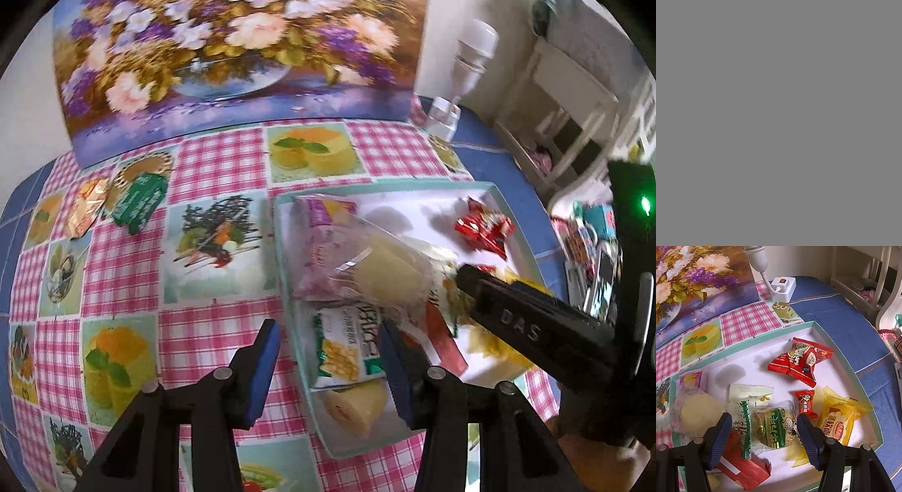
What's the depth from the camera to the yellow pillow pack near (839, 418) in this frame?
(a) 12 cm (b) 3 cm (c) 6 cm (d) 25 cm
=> (a) 12 cm
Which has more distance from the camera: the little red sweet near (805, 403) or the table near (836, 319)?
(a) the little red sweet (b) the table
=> (b) the table
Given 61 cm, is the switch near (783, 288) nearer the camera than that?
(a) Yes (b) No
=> (a) Yes
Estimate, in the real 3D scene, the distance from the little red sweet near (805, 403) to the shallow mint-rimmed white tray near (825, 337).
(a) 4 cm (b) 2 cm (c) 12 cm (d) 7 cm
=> (c) 12 cm
